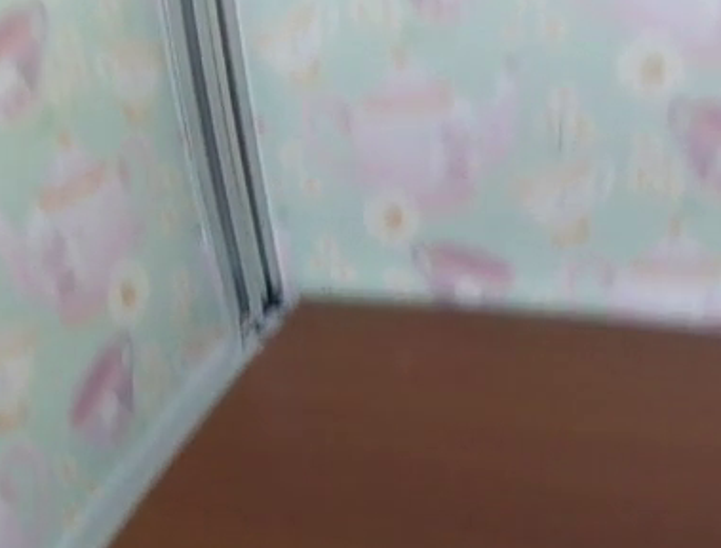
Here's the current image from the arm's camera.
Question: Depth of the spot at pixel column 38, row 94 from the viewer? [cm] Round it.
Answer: 38 centimeters

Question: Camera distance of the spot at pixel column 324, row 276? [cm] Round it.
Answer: 55 centimeters

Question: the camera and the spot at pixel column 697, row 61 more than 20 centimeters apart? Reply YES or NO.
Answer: YES

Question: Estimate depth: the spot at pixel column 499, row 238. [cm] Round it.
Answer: 49 centimeters

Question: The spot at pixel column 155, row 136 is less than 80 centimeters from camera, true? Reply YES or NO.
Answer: YES

